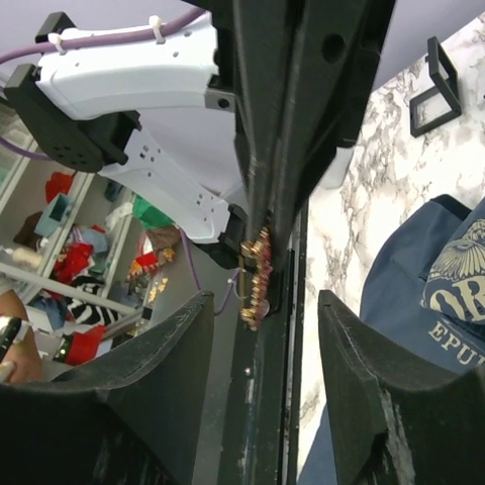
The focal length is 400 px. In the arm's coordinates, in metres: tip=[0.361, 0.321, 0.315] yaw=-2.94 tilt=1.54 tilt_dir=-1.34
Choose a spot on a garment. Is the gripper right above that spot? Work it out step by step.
Garment: pixel (466, 297)
Going straight down, the gripper lands at: (265, 297)
Gap right in the image ≈ -0.003 m
Gap up in the image ≈ 0.095 m
Image right, in the arm's axes = (cos(yaw), sin(yaw)) = (cos(-2.94), sin(-2.94)) = (-0.980, -0.200)
Image up, in the arm's axes = (-sin(yaw), cos(yaw)) = (0.200, -0.980)
Move = gap right * image right + gap up * image up = -0.003 * (-0.980, -0.200) + 0.095 * (0.200, -0.980) = (0.022, -0.092) m
Goal = tip + move = (0.361, 0.321) + (0.022, -0.092) = (0.383, 0.229) m
Distance to move = sqrt(0.022^2 + (-0.092)^2) = 0.095 m
Lined up (within 0.02 m)? 0.095 >= 0.02, so no
